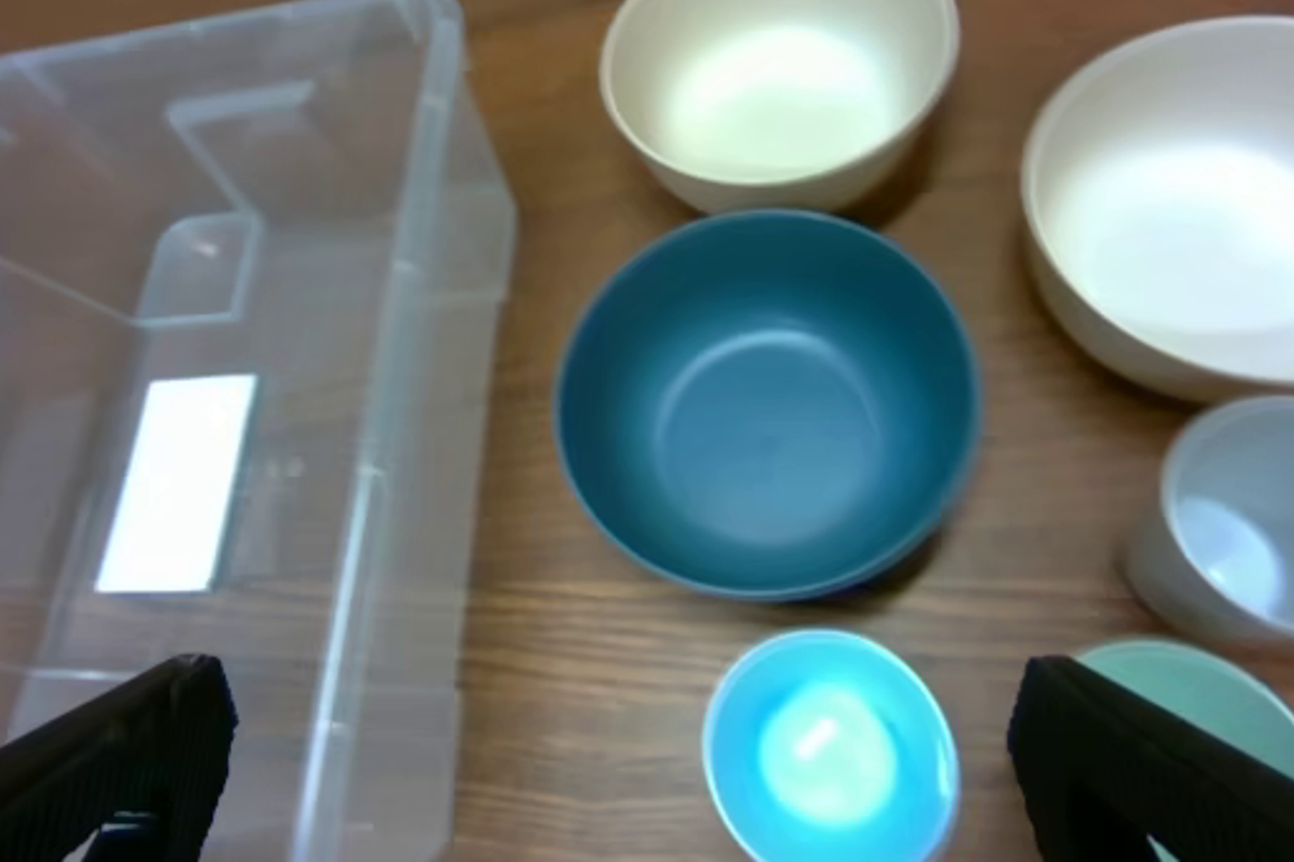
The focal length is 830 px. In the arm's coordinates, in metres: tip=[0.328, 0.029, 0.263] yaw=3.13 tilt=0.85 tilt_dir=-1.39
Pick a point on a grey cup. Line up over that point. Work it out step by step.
Grey cup: pixel (1292, 521)
Going straight down, the gripper lands at: (751, 740)
Error right in the picture ~ 0.203 m
Error up in the picture ~ 0.074 m
Picture right, in the arm's axes = (cos(yaw), sin(yaw)) = (cos(3.13), sin(3.13)) = (-1.000, 0.012)
Picture up, in the arm's axes = (-sin(yaw), cos(yaw)) = (-0.012, -1.000)
Move = error right * picture right + error up * picture up = 0.203 * (-1.000, 0.012) + 0.074 * (-0.012, -1.000) = (-0.204, -0.072) m
Target = tip + move = (0.328, 0.029) + (-0.204, -0.072) = (0.124, -0.043) m
Length of the move = sqrt((-0.204)**2 + (-0.072)**2) = 0.216 m
Lined up to begin with (within 0.02 m)? 0.216 >= 0.02, so no
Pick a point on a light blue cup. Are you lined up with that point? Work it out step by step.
Light blue cup: pixel (825, 741)
Going straight down, the gripper lands at: (751, 740)
Error right in the picture ~ 0.028 m
Error up in the picture ~ -0.001 m
Picture right, in the arm's axes = (cos(yaw), sin(yaw)) = (cos(3.13), sin(3.13)) = (-1.000, 0.012)
Picture up, in the arm's axes = (-sin(yaw), cos(yaw)) = (-0.012, -1.000)
Move = error right * picture right + error up * picture up = 0.028 * (-1.000, 0.012) + (-0.001) * (-0.012, -1.000) = (-0.028, 0.001) m
Target = tip + move = (0.328, 0.029) + (-0.028, 0.001) = (0.300, 0.030) m
Length of the move = sqrt((-0.028)**2 + 0.001**2) = 0.028 m
Lined up (within 0.02 m)? 0.028 >= 0.02, so no
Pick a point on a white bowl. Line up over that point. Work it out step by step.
White bowl: pixel (1239, 191)
Going straight down, the gripper lands at: (751, 740)
Error right in the picture ~ 0.236 m
Error up in the picture ~ 0.233 m
Picture right, in the arm's axes = (cos(yaw), sin(yaw)) = (cos(3.13), sin(3.13)) = (-1.000, 0.012)
Picture up, in the arm's axes = (-sin(yaw), cos(yaw)) = (-0.012, -1.000)
Move = error right * picture right + error up * picture up = 0.236 * (-1.000, 0.012) + 0.233 * (-0.012, -1.000) = (-0.239, -0.230) m
Target = tip + move = (0.328, 0.029) + (-0.239, -0.230) = (0.089, -0.201) m
Length of the move = sqrt((-0.239)**2 + (-0.230)**2) = 0.332 m
Lined up to begin with (within 0.02 m)? 0.332 >= 0.02, so no
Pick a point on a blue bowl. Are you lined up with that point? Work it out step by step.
Blue bowl: pixel (770, 406)
Going straight down, the gripper lands at: (751, 740)
Error right in the picture ~ 0.015 m
Error up in the picture ~ 0.147 m
Picture right, in the arm's axes = (cos(yaw), sin(yaw)) = (cos(3.13), sin(3.13)) = (-1.000, 0.012)
Picture up, in the arm's axes = (-sin(yaw), cos(yaw)) = (-0.012, -1.000)
Move = error right * picture right + error up * picture up = 0.015 * (-1.000, 0.012) + 0.147 * (-0.012, -1.000) = (-0.017, -0.147) m
Target = tip + move = (0.328, 0.029) + (-0.017, -0.147) = (0.311, -0.118) m
Length of the move = sqrt((-0.017)**2 + (-0.147)**2) = 0.148 m
Lined up (within 0.02 m)? 0.148 >= 0.02, so no
